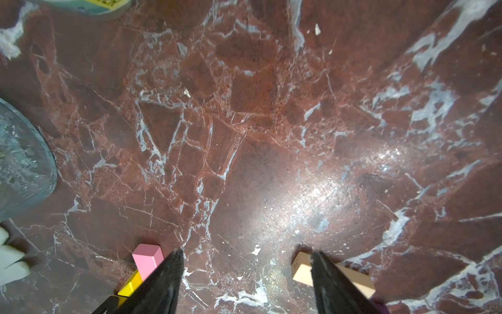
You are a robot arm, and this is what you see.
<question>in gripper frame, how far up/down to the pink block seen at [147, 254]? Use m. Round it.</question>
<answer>Down by 0.11 m</answer>
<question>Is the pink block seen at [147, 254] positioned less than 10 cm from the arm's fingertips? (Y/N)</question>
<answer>N</answer>
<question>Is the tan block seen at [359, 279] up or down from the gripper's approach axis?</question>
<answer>Down</answer>
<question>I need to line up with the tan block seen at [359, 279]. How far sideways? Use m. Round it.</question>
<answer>Right by 0.11 m</answer>
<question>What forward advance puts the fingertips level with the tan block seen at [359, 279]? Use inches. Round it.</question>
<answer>Around 2 in</answer>
